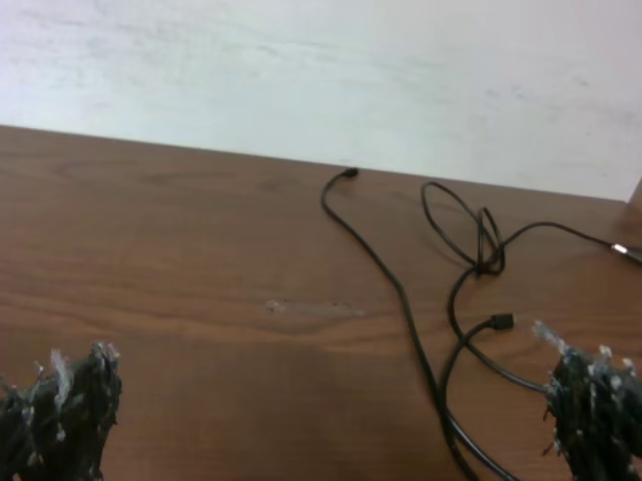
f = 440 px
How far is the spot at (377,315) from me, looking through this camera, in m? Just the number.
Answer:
0.367
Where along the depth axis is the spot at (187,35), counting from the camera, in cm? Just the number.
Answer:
52.5
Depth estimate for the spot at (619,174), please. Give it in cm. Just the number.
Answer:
64.8
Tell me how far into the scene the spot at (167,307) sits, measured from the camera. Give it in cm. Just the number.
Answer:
33.9
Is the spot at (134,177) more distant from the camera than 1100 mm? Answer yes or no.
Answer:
No
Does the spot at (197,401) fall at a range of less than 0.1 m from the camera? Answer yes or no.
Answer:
No
